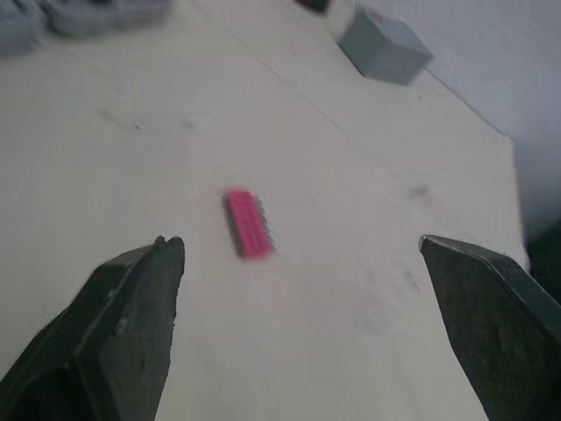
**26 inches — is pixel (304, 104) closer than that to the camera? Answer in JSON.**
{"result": true}

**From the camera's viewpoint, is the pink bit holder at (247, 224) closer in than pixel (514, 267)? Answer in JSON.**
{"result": false}

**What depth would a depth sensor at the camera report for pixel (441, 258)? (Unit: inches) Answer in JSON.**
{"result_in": 3.5}

